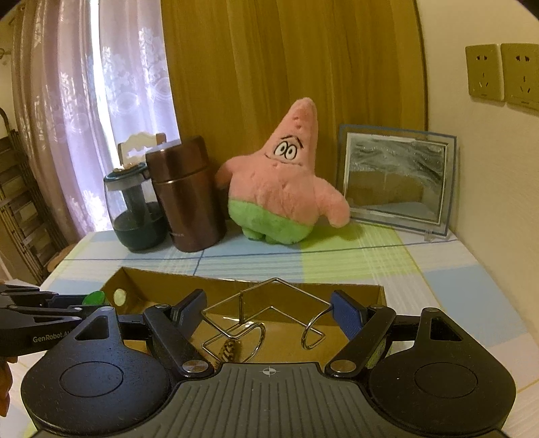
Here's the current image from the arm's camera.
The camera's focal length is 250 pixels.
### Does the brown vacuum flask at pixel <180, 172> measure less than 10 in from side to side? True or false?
true

